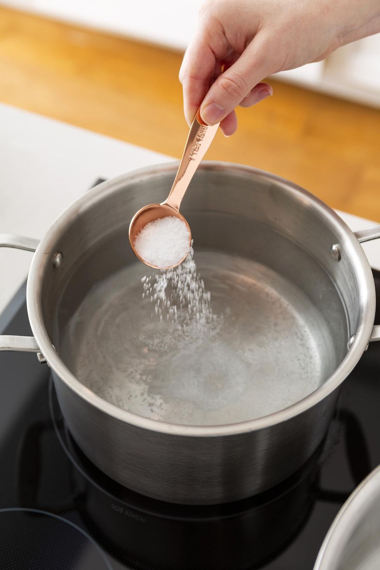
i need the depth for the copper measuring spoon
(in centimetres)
62.3
